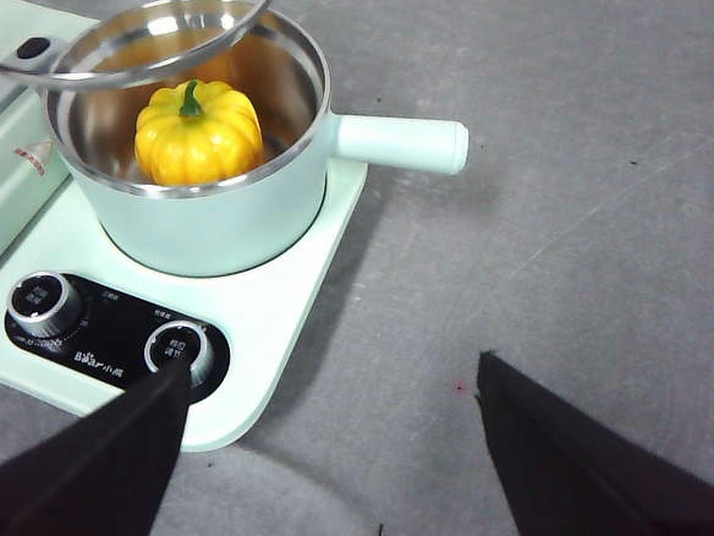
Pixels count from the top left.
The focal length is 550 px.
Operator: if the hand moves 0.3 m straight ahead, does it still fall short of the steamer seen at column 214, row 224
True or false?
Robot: False
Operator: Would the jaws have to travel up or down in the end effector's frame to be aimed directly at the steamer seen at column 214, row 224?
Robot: down
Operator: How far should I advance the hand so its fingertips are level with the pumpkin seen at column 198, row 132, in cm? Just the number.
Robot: 23.3
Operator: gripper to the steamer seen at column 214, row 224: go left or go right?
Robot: left
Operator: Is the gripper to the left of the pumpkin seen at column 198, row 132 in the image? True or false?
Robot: False
